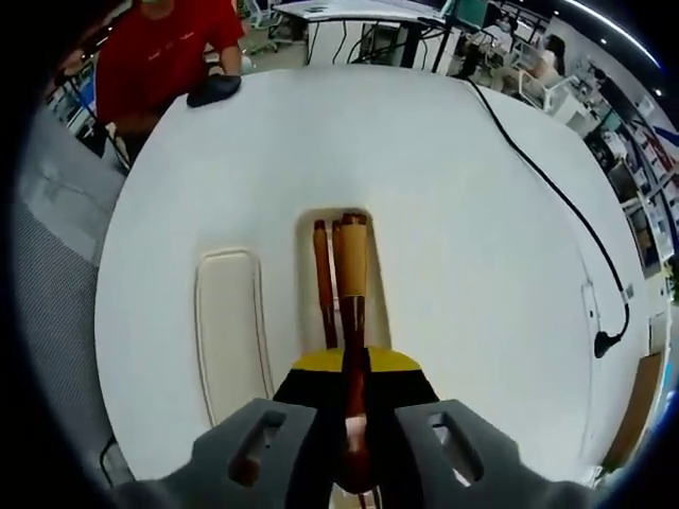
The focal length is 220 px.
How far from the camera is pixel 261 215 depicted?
167mm

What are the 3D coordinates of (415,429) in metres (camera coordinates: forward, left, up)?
(0.047, -0.018, -0.052)

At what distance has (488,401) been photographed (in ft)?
0.391

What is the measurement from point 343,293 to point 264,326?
2.28 inches

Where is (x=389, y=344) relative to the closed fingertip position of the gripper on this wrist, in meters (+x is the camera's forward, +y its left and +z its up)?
(0.008, -0.014, -0.007)

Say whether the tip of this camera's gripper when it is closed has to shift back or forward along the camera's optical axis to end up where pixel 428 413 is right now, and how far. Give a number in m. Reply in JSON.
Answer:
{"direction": "back", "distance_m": 0.074}

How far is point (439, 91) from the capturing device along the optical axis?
0.283 m

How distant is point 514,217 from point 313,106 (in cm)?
26.2

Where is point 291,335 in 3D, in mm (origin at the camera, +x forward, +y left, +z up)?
(134, 39, -56)

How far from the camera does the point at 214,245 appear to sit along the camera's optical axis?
0.154 m

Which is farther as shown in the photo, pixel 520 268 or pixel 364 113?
pixel 364 113

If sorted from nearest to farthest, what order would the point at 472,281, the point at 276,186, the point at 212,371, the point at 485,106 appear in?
the point at 212,371 < the point at 472,281 < the point at 276,186 < the point at 485,106

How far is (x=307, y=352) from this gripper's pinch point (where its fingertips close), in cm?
4.1

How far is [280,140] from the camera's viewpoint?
20.3 cm

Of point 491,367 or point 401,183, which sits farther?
point 401,183

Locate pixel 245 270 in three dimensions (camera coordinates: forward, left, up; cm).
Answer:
(14.9, 7.6, -1.6)

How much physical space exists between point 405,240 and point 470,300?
70mm

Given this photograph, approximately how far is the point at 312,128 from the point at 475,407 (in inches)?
11.73

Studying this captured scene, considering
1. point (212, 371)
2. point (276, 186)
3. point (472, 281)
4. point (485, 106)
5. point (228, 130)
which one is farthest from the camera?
point (485, 106)

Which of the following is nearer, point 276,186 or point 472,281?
point 472,281

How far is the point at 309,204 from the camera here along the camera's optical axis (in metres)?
0.174

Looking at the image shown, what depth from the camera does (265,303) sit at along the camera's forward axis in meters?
0.141

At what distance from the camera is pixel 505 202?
195mm

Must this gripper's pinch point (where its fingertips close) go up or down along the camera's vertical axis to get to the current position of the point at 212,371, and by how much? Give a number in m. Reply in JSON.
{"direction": "down", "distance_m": 0.030}

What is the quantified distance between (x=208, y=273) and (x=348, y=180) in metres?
0.137

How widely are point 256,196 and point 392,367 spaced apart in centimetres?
16.2

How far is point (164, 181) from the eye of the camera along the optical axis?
0.177m
